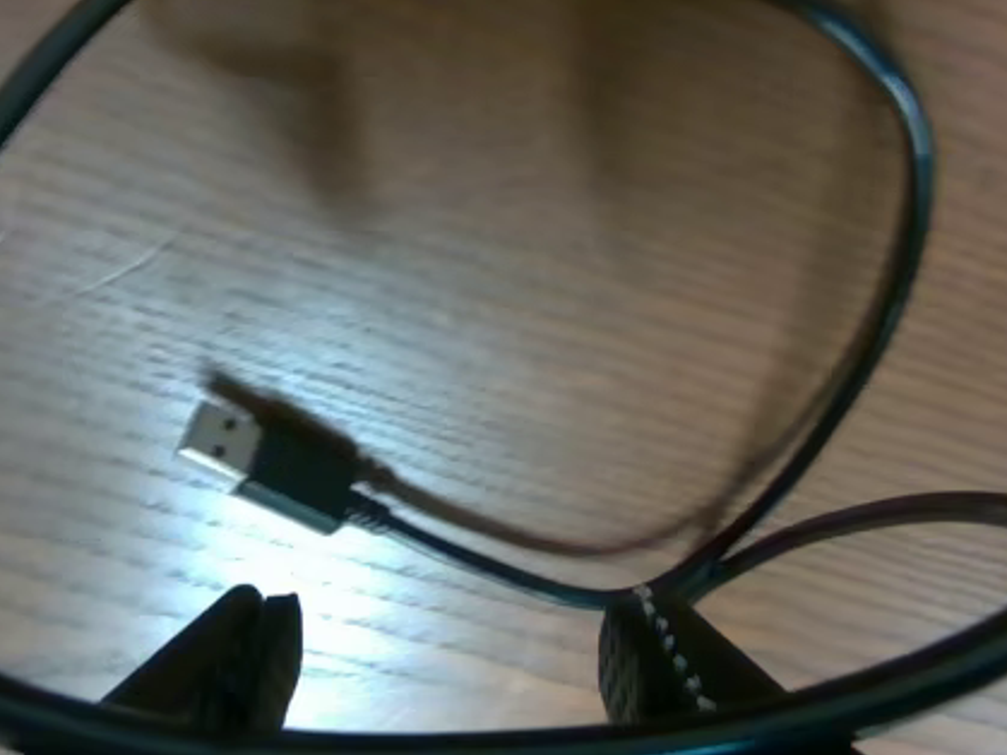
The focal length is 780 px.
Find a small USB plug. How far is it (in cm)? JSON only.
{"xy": [289, 462], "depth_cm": 15.0}
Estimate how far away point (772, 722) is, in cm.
6.3
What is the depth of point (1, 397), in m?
0.14
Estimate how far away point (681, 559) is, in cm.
17.7
